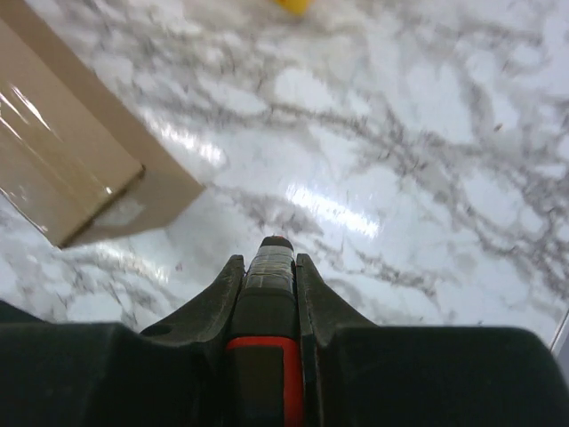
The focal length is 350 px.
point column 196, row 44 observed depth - 35.0cm.
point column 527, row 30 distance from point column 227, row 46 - 32.9cm.
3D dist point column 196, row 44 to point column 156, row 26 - 4.3cm.
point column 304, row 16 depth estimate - 35.9cm.
